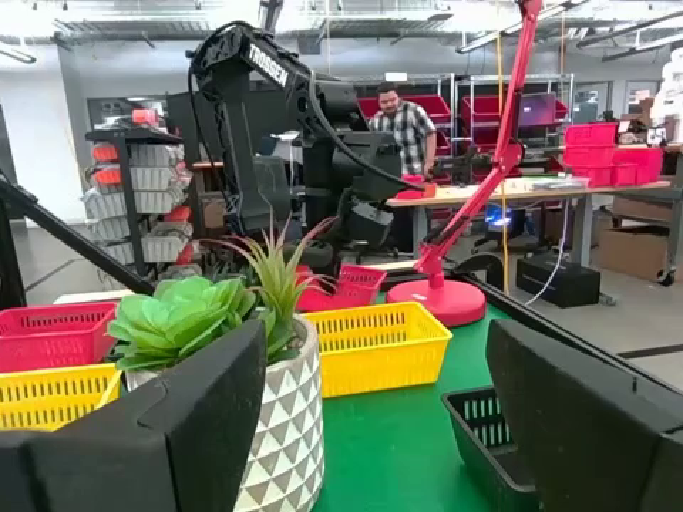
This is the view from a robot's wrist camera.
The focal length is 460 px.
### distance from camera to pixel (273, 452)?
Pixel (273, 452) is at a depth of 0.29 meters.

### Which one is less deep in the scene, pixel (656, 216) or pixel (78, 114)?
Between pixel (656, 216) and pixel (78, 114), the one more in the foreground is pixel (656, 216).

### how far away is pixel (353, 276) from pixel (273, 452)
A string stretched from pixel (273, 452) to pixel (353, 276) would measure 0.54 meters.

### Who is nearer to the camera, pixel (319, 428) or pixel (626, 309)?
In this photo, of pixel (319, 428) and pixel (626, 309), the one closer to the camera is pixel (319, 428).

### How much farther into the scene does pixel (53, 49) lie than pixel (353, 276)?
Compared with pixel (353, 276), pixel (53, 49) is farther from the lens by 3.76 meters.

